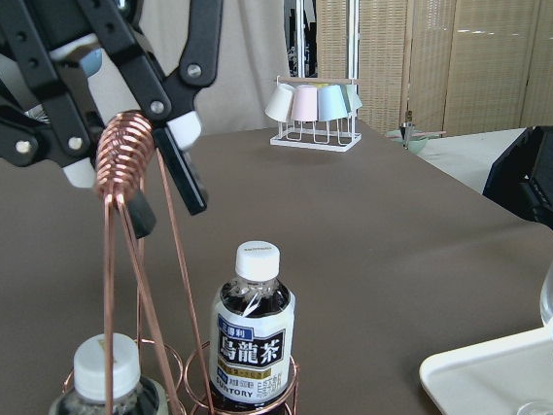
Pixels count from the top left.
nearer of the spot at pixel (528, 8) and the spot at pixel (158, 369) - The spot at pixel (158, 369).
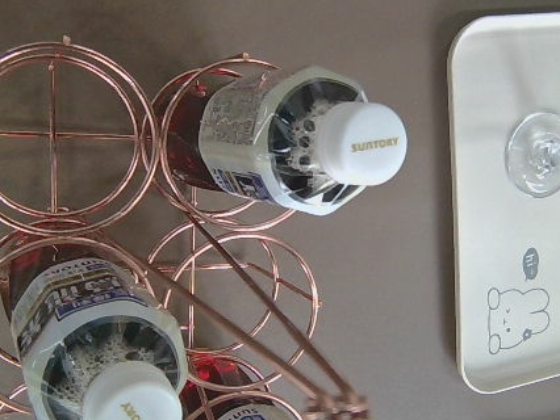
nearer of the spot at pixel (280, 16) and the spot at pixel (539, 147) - The spot at pixel (280, 16).
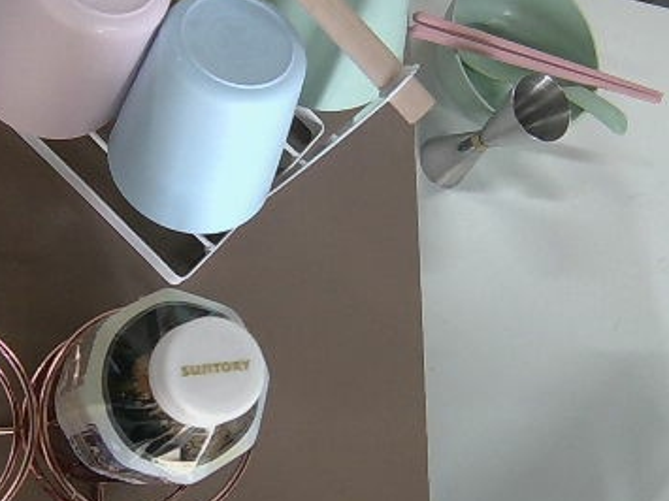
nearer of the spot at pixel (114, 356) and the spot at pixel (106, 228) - The spot at pixel (114, 356).
